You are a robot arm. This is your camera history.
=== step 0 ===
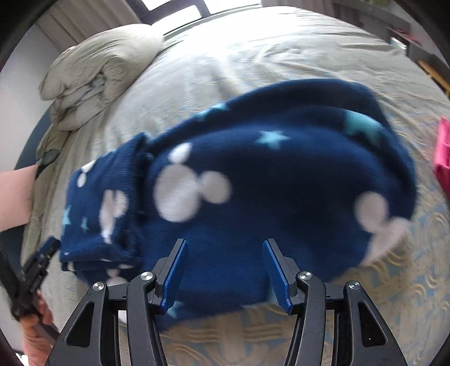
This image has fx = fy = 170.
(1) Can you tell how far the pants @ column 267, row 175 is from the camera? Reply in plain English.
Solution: Seen from the camera, the pants @ column 267, row 175 lie at a depth of 134 millimeters.
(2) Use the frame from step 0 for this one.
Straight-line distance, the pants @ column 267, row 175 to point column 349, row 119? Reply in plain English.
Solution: distance from the pants @ column 267, row 175 to point column 349, row 119 is roughly 92 millimeters
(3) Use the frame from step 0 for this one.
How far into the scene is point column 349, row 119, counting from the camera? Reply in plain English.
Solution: The scene depth at point column 349, row 119 is 111 millimeters.
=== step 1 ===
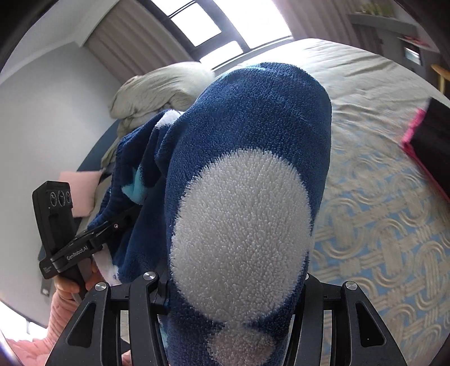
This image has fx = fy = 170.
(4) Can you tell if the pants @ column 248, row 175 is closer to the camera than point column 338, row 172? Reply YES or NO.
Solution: YES.
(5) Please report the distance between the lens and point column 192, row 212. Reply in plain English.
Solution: The scene depth at point column 192, row 212 is 67 millimeters.
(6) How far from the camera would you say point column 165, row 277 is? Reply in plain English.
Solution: The depth of point column 165, row 277 is 78 millimeters.
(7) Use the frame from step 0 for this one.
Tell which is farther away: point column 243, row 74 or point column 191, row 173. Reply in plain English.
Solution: Of point column 243, row 74 and point column 191, row 173, the more distant from the viewpoint is point column 243, row 74.
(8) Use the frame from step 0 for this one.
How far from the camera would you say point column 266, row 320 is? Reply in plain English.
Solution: Point column 266, row 320 has a depth from the camera of 116 millimeters.
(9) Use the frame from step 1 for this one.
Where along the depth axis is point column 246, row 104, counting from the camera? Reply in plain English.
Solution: The depth of point column 246, row 104 is 71 millimeters.
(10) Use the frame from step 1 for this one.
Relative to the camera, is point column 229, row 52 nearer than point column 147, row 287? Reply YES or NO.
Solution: NO.
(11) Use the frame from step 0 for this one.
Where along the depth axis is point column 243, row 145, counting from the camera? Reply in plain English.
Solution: Point column 243, row 145 is at a depth of 141 millimeters.
